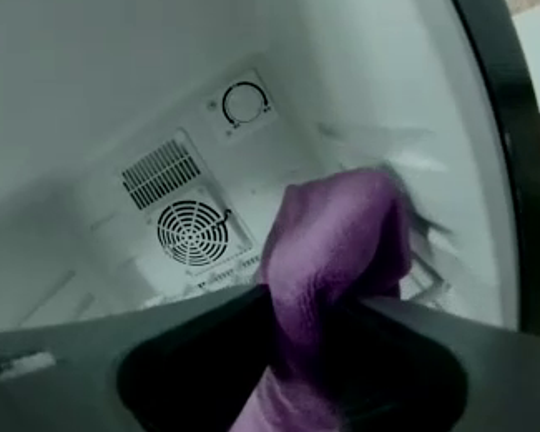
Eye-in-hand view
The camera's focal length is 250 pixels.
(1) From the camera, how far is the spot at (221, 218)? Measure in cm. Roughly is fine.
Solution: Roughly 27 cm.
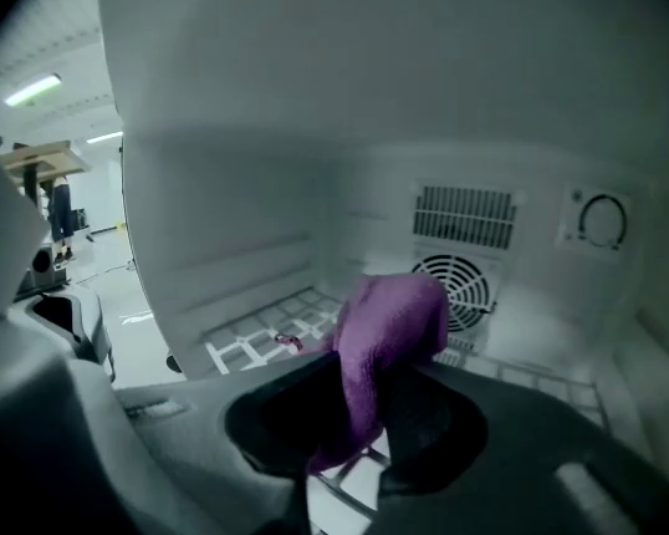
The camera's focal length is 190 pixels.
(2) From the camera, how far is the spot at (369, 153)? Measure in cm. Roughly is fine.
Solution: Roughly 17 cm.
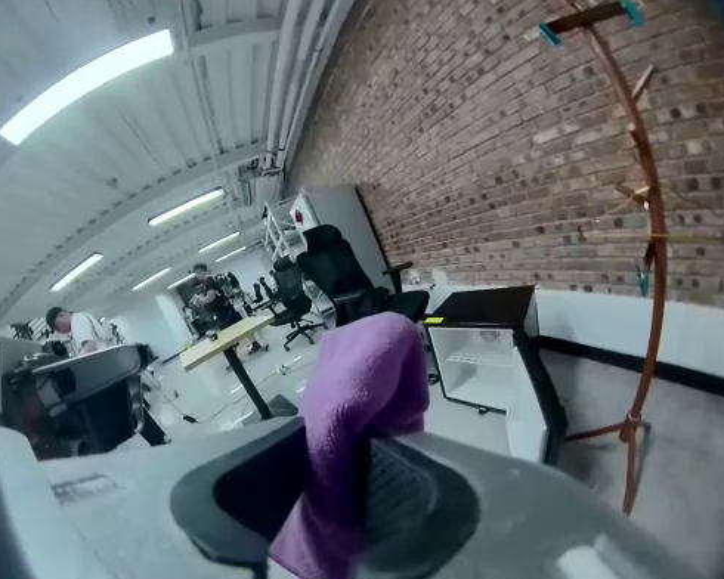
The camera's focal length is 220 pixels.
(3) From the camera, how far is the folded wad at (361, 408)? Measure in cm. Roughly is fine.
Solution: Roughly 9 cm.
